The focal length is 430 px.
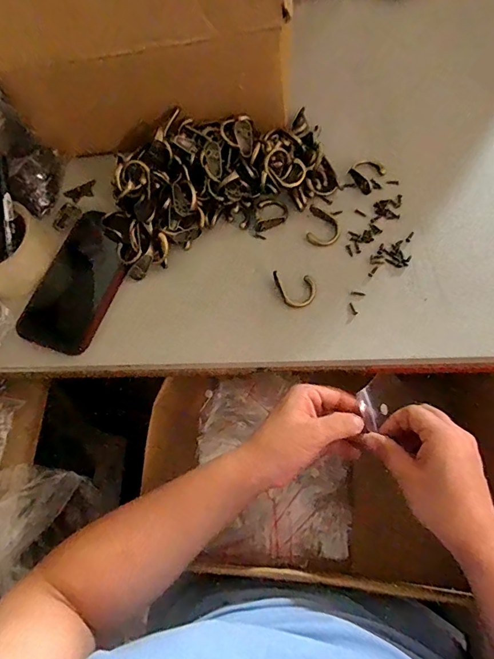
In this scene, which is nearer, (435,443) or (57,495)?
(435,443)

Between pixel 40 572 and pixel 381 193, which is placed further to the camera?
pixel 381 193

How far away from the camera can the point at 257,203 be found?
1.520ft

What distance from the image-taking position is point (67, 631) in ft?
1.016

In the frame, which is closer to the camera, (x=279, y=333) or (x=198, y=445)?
(x=279, y=333)

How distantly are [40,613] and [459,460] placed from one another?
0.335 meters

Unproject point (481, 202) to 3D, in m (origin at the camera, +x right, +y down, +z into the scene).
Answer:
(0.243, -0.131, 0.439)

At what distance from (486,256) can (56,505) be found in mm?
508

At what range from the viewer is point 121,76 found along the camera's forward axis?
44.5cm

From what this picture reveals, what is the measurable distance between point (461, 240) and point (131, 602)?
448 millimetres

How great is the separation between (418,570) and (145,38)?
23.54 inches

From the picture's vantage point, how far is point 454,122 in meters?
0.487

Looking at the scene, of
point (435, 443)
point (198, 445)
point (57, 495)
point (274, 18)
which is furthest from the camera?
point (198, 445)

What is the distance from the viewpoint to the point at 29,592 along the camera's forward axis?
329 mm

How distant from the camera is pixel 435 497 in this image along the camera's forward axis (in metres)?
0.329

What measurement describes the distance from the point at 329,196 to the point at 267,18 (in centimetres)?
17.3

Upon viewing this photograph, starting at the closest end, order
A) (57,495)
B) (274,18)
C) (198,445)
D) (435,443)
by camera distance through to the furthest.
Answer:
1. (435,443)
2. (274,18)
3. (57,495)
4. (198,445)

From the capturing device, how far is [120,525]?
36.2 centimetres

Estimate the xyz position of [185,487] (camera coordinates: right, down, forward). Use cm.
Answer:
(-5.3, 13.7, 37.0)

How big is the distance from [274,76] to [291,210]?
133mm

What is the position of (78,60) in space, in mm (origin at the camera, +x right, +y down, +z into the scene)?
(-167, -266, 421)

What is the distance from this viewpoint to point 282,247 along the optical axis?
0.447 meters

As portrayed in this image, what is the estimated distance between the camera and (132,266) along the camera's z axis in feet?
1.460
